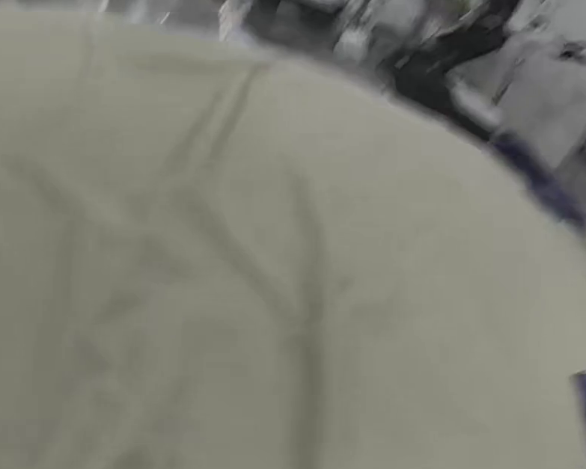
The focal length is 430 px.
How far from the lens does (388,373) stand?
10.61 inches

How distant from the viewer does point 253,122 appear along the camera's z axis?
1.530ft

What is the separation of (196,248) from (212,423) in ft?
0.399

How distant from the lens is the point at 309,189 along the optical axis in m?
0.401

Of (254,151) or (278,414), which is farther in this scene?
(254,151)

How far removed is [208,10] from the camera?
3.019 m

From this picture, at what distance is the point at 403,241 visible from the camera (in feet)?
1.358

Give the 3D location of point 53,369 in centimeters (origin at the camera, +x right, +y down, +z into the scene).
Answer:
(-11.0, 6.0, 16.8)

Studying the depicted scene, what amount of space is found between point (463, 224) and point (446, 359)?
261 millimetres

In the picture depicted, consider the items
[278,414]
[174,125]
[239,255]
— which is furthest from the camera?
[174,125]

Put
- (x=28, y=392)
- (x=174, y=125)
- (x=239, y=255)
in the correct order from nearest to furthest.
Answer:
1. (x=28, y=392)
2. (x=239, y=255)
3. (x=174, y=125)

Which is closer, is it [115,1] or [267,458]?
[267,458]

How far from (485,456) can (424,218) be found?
10.73 inches

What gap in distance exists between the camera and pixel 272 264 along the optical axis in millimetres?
294

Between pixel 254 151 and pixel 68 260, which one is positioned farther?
pixel 254 151

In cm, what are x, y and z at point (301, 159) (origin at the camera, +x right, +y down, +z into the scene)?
(1.1, -7.7, 44.3)

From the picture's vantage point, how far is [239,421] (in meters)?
0.193

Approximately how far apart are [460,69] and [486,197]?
3.782 meters

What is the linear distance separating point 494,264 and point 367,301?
0.863 feet

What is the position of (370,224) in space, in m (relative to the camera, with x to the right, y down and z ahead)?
(0.073, -0.012, 0.406)

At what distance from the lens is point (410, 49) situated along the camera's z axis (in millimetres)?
2520

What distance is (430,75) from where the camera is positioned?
7.691 ft

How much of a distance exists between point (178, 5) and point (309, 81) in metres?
2.758
